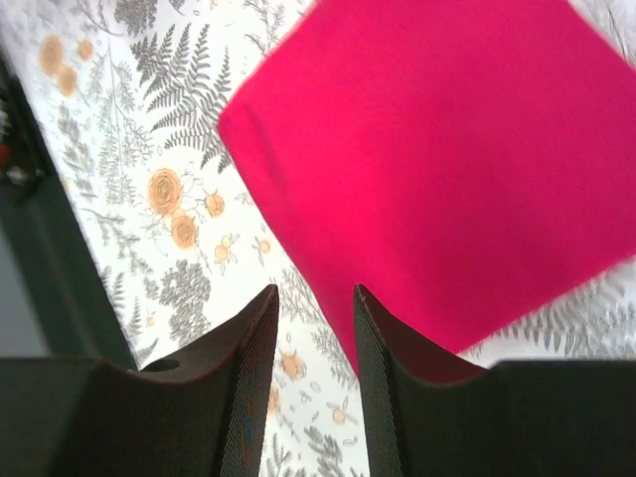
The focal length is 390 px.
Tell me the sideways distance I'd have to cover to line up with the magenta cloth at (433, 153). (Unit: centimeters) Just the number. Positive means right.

6.6

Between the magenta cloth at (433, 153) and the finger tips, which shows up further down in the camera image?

the finger tips

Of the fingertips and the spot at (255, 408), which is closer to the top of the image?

the fingertips

